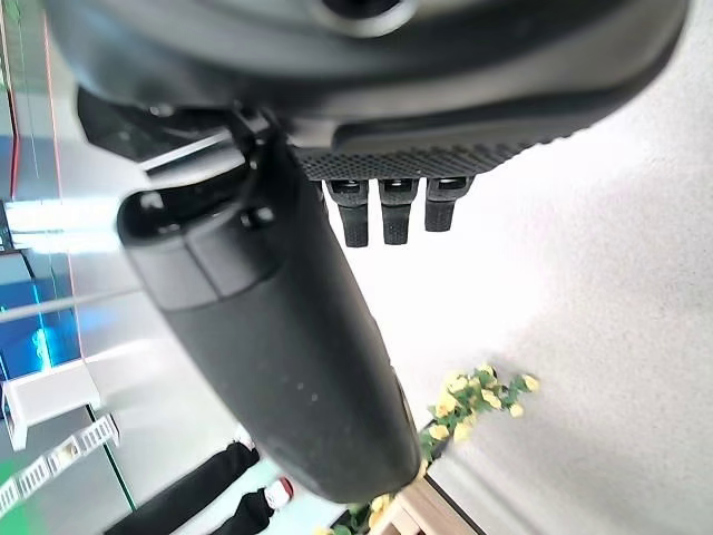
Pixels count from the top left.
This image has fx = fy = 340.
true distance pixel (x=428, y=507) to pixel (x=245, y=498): 34.9 inches
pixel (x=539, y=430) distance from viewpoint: 26.9 inches
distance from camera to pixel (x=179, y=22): 1.5 inches
